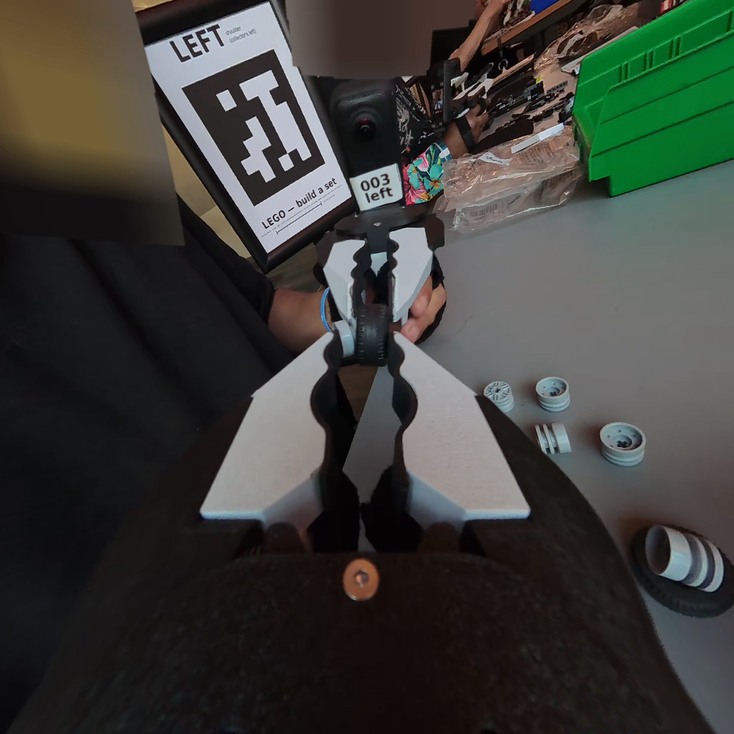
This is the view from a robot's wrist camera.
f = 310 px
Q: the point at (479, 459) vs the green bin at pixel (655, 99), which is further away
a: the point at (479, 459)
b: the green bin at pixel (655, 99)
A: b
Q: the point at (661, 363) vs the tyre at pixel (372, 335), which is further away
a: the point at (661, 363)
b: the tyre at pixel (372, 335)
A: a
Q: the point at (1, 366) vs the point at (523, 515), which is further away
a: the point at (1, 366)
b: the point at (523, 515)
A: a
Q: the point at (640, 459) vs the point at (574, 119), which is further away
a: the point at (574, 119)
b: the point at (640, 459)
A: a
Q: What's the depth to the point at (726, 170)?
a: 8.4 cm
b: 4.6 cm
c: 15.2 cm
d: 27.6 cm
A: d
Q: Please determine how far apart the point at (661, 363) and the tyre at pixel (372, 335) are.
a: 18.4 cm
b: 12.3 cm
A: a
